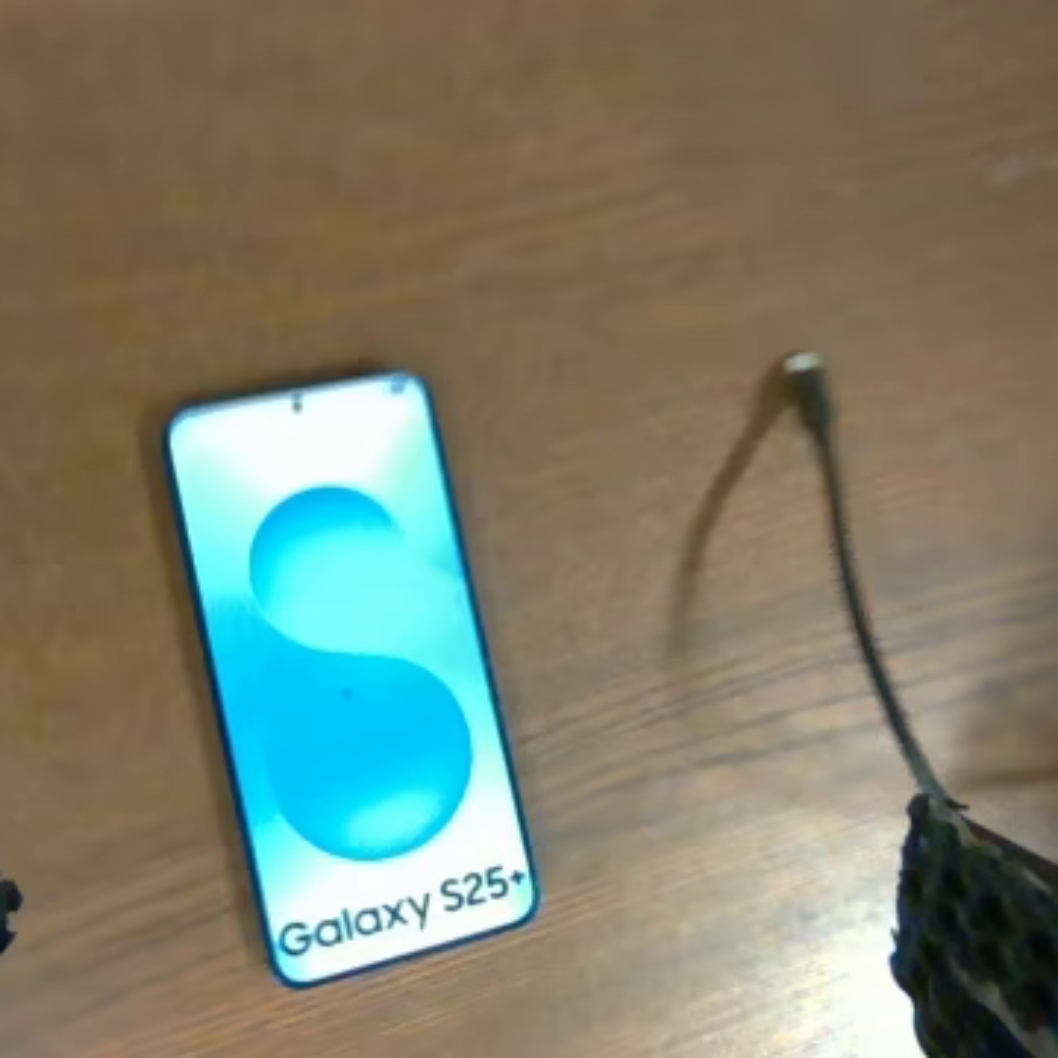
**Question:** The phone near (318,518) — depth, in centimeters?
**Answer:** Looks like 26.5 cm.

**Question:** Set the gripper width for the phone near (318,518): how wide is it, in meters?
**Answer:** I'd say 0.074 m.

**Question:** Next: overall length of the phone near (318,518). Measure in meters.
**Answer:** Maybe 0.158 m.

